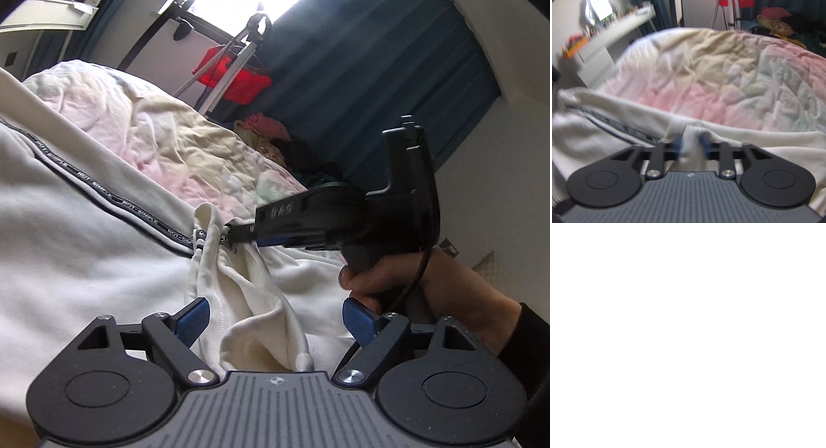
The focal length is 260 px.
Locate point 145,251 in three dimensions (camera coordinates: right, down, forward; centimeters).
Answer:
(-12.0, 1.0, 20.5)

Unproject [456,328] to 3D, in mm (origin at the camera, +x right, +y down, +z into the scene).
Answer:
(68, 35, 78)

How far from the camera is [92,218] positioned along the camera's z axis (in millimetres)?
174

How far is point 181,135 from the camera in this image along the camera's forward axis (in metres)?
0.463

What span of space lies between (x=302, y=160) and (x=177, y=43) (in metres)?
1.147

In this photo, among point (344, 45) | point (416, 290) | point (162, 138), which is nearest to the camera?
point (416, 290)

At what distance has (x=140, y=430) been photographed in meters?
0.037

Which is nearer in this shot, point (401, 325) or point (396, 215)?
point (401, 325)

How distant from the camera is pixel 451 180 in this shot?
5.359 feet

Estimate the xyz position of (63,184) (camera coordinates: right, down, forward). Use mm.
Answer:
(-197, -50, 166)

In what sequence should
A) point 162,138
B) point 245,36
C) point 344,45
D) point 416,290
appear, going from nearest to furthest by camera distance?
point 416,290 < point 162,138 < point 245,36 < point 344,45

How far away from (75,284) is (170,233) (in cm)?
11.9

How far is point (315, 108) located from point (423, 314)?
1581mm

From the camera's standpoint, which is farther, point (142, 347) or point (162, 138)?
point (162, 138)

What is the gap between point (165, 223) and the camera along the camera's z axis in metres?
0.244

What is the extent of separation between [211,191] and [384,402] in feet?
1.330

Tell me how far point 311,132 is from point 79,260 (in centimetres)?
162.1

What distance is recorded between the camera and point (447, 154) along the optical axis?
1.641 metres

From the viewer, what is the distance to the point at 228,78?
924 millimetres

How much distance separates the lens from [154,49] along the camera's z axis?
1.165 metres

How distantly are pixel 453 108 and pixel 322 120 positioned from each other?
3.510 feet

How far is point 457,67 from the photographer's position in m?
1.192
